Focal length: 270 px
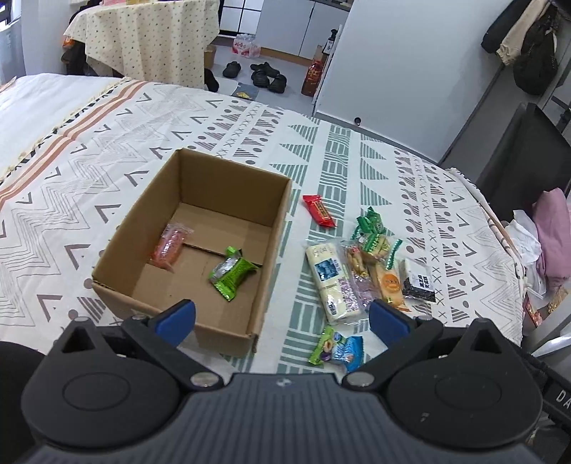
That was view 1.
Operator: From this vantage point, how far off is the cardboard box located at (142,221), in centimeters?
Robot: 25.7
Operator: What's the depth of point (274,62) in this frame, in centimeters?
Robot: 210.2
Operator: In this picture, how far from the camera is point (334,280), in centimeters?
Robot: 32.2
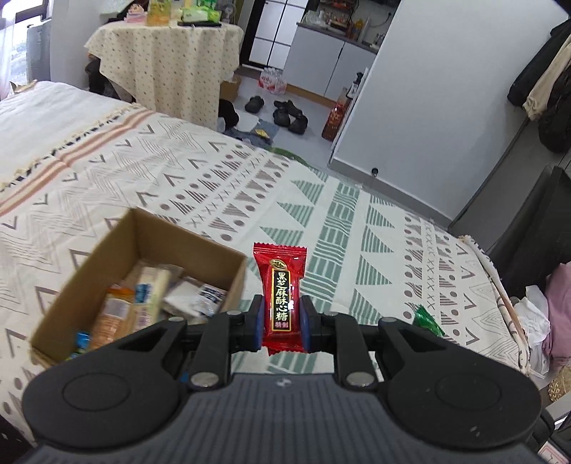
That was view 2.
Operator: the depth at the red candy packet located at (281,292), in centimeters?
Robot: 14.5
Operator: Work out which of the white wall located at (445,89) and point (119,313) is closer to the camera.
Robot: point (119,313)
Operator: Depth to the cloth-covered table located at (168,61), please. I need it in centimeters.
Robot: 63.1
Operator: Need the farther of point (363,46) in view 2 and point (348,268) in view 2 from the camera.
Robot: point (363,46) in view 2
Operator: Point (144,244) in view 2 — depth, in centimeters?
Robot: 29.8
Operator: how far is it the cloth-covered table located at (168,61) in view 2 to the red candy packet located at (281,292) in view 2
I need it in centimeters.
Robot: 83.4
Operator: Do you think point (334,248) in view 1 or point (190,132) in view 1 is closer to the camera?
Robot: point (334,248) in view 1
